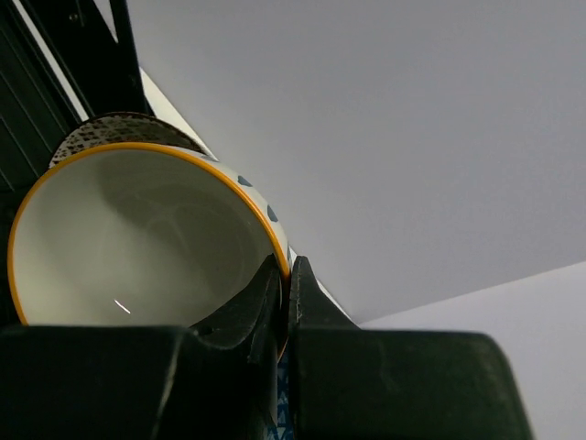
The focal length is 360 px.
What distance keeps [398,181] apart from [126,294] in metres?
0.490

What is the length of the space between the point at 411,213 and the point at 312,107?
0.898 ft

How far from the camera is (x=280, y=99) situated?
47.7 centimetres

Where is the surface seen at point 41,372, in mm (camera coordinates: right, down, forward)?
(-23, 14, 31)

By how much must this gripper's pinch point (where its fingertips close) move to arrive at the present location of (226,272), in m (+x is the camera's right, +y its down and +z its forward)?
(-0.030, 0.007, 0.023)

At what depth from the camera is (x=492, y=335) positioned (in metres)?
0.765

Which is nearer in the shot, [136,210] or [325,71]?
[136,210]

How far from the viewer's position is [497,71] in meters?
0.459

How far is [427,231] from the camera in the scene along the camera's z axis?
0.673 meters

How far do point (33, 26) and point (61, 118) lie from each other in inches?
2.44

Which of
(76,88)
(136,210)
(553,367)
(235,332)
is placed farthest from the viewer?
(553,367)

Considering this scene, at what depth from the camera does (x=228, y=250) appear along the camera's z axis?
6.65 inches

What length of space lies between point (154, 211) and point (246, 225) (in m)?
0.043

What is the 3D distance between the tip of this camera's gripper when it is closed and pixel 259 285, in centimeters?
4.5

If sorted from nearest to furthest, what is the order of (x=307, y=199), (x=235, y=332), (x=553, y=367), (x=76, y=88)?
(x=235, y=332), (x=76, y=88), (x=307, y=199), (x=553, y=367)

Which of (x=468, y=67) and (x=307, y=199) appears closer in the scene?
(x=468, y=67)

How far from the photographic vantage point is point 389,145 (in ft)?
1.751

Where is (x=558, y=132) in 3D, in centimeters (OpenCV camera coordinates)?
(38.2, -12.7, 52.6)

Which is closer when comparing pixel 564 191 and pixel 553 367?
pixel 564 191

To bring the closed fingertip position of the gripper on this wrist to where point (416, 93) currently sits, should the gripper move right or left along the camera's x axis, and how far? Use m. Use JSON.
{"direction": "right", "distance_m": 0.159}

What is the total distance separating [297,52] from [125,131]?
29.6 centimetres

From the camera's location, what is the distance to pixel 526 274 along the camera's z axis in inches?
31.17

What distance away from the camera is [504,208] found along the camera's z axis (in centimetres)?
63.8

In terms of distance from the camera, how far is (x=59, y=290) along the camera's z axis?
15.2 centimetres

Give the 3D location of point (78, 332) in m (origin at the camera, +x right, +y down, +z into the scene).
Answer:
(-0.021, 0.011, 0.034)

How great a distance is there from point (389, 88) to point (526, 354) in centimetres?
60.6

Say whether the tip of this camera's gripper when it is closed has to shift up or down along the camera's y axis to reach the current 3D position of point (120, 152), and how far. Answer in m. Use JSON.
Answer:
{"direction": "up", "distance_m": 0.042}
